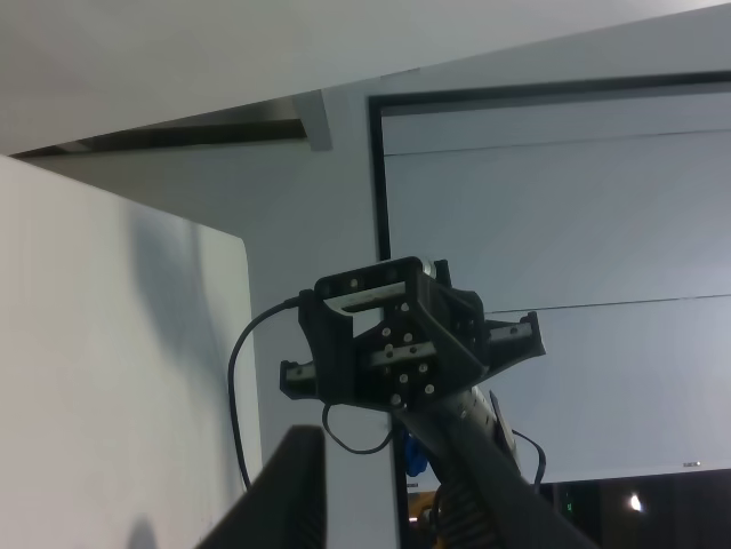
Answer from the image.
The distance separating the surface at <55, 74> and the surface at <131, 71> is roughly 6 centimetres.
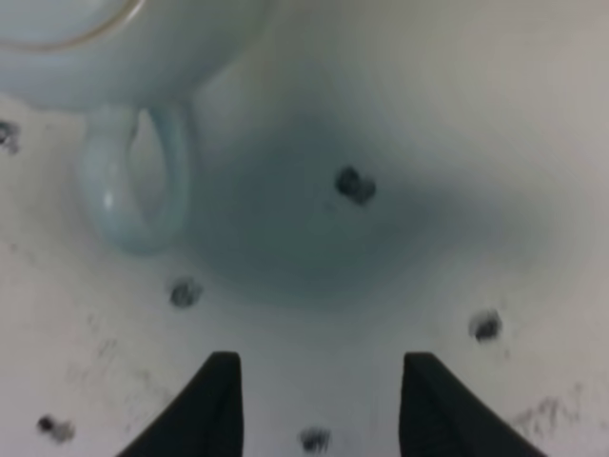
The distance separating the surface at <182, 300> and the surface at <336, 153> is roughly 7 centimetres.
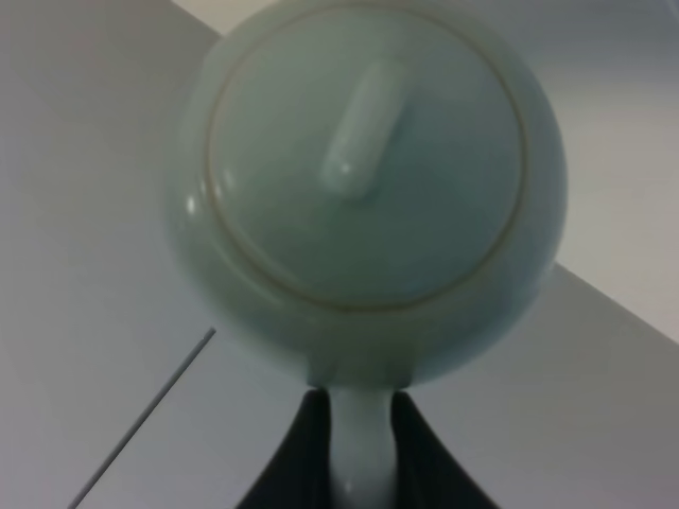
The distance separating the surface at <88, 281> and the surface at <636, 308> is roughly 34 centimetres.
